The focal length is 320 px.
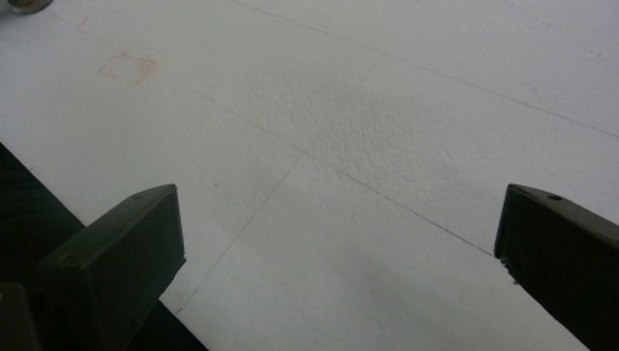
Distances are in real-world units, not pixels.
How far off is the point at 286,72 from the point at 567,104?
174 mm

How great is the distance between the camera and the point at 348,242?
0.539ft

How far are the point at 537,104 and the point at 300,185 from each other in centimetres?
14.8

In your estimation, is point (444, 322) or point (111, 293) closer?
point (111, 293)

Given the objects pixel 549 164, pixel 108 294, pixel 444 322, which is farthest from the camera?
pixel 549 164

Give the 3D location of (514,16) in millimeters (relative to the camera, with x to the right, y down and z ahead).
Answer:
(143, -110, 220)

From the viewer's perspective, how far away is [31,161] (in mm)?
221

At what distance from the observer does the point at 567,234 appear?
2.66 inches

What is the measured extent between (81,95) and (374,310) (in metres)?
0.261

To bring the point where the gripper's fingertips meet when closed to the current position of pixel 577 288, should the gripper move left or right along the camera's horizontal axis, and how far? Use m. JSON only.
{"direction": "right", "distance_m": 0.048}

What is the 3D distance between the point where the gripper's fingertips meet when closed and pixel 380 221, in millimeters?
64

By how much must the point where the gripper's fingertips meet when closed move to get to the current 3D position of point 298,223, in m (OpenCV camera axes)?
(-0.014, 0.019, 0.061)

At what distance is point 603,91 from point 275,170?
198mm

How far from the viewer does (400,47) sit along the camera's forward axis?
220 millimetres

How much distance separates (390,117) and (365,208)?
0.061 meters

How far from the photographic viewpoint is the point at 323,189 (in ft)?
0.590

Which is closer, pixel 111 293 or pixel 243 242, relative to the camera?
pixel 111 293

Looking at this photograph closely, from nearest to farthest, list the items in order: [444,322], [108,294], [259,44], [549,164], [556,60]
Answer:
[108,294] < [444,322] < [549,164] < [556,60] < [259,44]

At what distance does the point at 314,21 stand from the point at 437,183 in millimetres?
157

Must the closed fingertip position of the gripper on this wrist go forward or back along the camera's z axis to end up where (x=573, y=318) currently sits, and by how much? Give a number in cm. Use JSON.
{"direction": "back", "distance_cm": 4.4}

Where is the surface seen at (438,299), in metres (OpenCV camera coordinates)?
(0.060, 0.058, 0.147)

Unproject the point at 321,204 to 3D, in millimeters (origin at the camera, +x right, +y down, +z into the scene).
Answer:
(7, 16, 176)

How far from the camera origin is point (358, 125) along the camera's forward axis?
19.6cm

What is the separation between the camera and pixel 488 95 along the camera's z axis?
0.193 m

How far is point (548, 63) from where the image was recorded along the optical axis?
19.8cm

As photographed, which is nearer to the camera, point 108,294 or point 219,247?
point 108,294

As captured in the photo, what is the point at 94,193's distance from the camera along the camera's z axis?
0.201 metres
